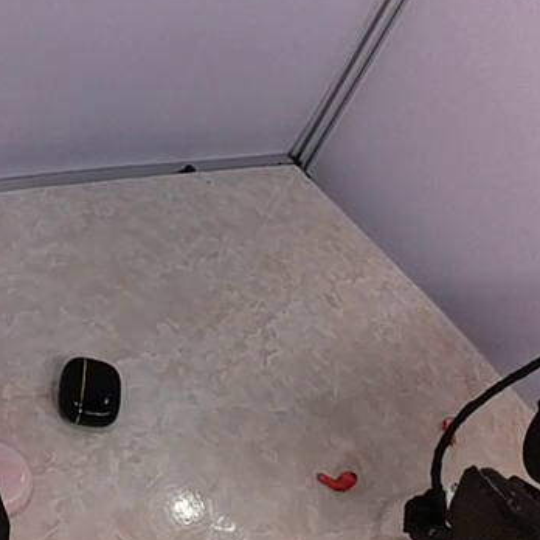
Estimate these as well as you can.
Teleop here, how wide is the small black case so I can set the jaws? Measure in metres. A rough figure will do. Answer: The small black case is approximately 0.04 m in width.
